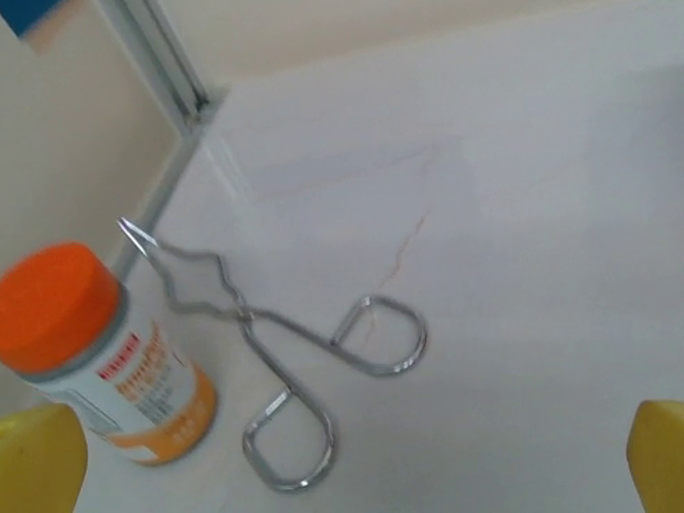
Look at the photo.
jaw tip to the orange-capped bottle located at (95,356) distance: 15.6 cm.
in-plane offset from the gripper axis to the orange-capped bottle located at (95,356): Left by 10.0 cm / down by 6.5 cm.
